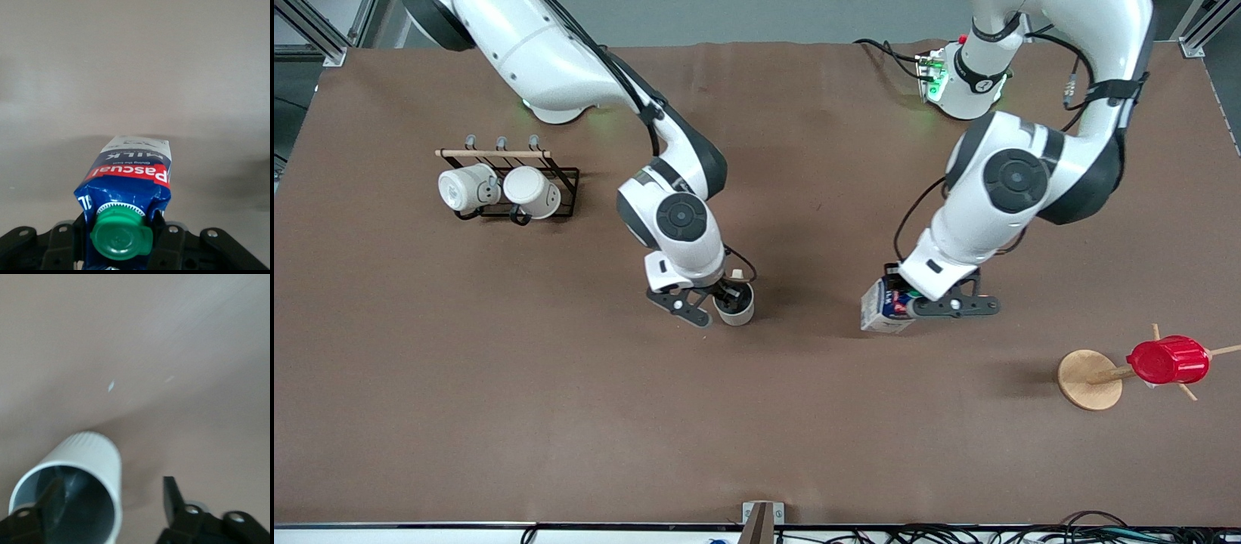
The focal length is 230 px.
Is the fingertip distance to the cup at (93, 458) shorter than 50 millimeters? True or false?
true
